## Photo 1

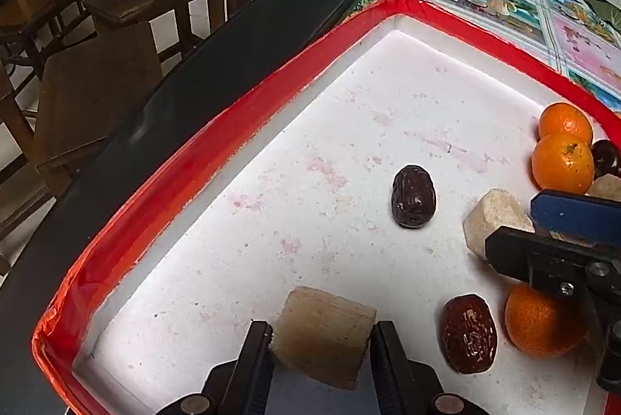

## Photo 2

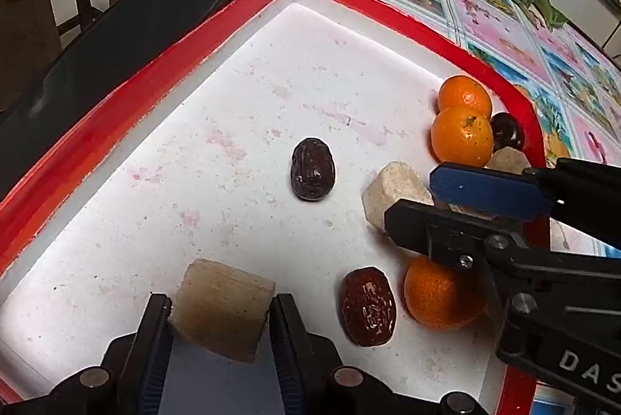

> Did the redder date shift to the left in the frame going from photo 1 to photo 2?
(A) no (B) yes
B
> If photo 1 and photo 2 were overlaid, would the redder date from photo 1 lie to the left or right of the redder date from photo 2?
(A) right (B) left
A
